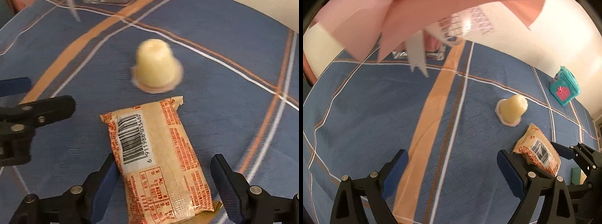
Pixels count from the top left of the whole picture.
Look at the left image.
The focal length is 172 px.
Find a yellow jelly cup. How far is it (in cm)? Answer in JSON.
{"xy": [156, 66], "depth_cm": 13.5}
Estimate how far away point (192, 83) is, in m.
0.154
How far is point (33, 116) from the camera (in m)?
0.084
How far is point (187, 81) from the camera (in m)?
0.155
